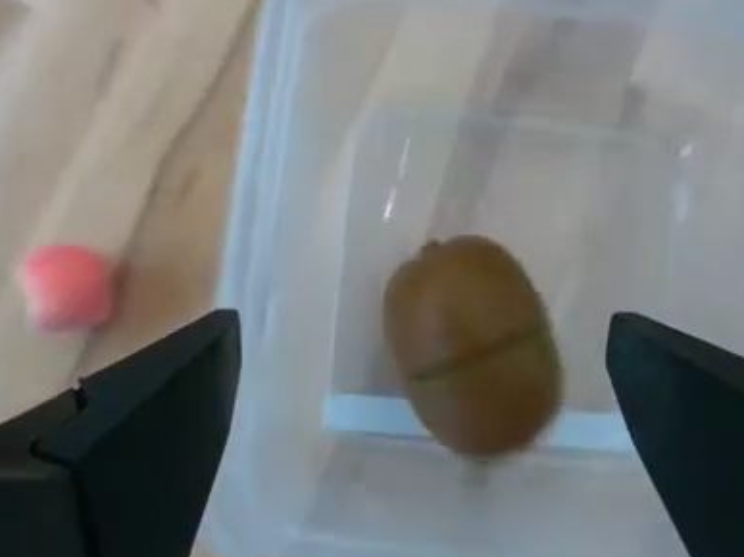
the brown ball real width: 5 cm
